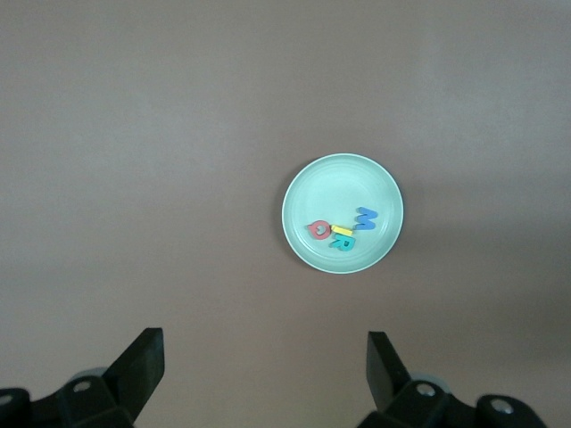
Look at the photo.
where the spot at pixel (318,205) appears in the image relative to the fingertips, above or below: Above.
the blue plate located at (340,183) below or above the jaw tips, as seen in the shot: Above.
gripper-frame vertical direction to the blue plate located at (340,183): Up.
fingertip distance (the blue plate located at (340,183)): 44.1 cm.
